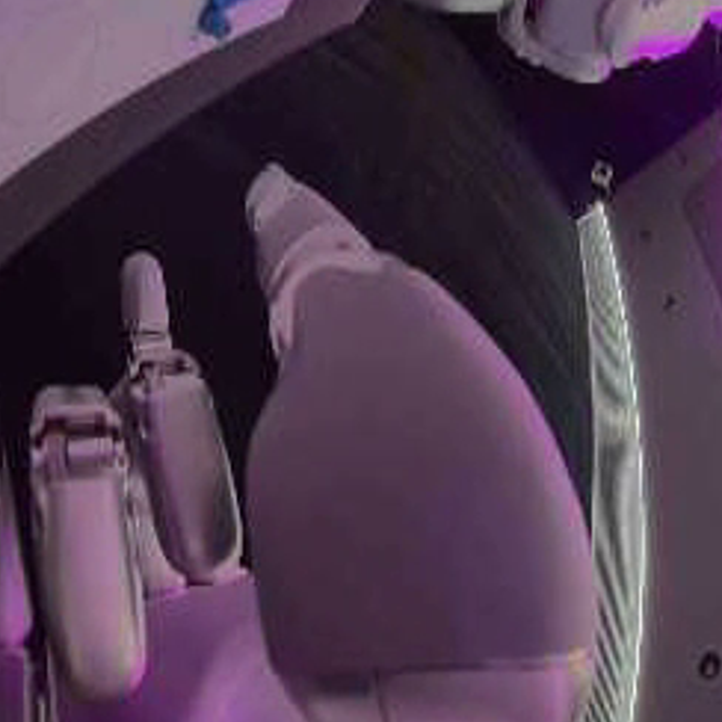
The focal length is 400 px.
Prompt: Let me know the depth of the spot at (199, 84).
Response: It's about 32.9 centimeters away.

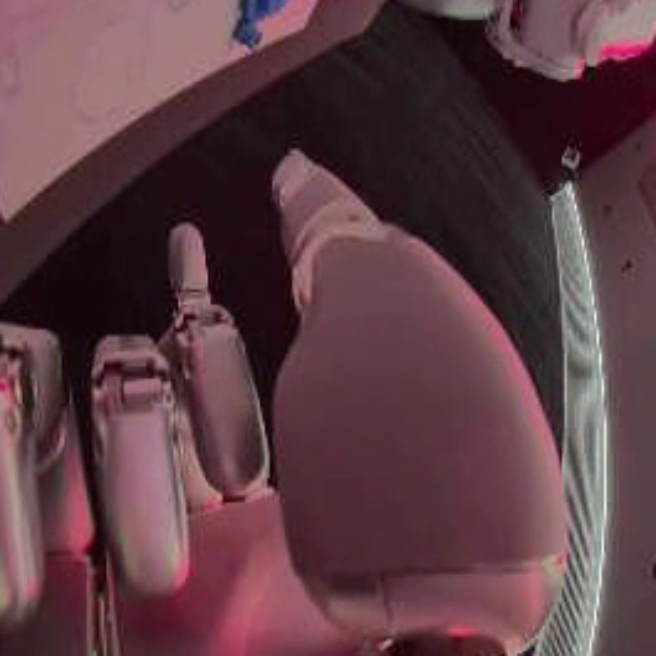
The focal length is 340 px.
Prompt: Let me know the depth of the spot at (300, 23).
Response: It's about 35.6 centimeters away.

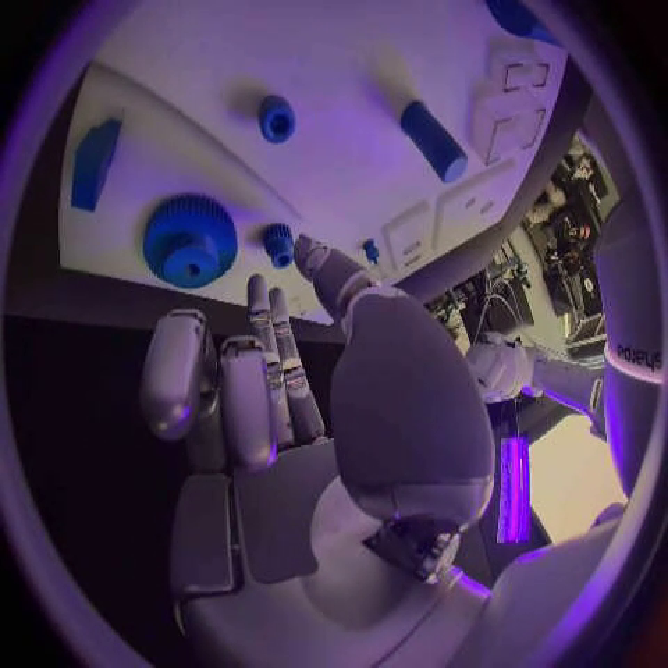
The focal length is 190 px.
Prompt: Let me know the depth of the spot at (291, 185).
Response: It's about 9.4 centimeters away.

